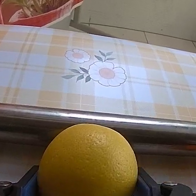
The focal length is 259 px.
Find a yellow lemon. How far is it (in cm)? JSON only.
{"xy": [87, 178], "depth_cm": 11.2}
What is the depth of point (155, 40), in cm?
128.6
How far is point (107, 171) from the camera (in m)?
0.114
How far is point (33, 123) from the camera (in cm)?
17.2
